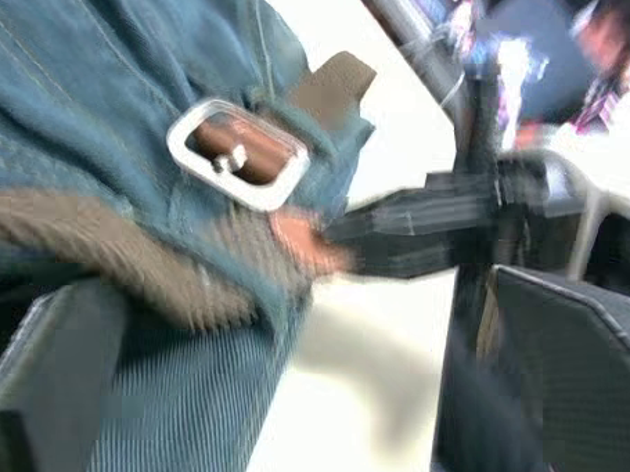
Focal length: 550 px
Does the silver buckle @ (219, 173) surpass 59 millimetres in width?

no

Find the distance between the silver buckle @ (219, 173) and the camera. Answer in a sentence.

From where the picture was taken, the silver buckle @ (219, 173) is about 172 millimetres away.

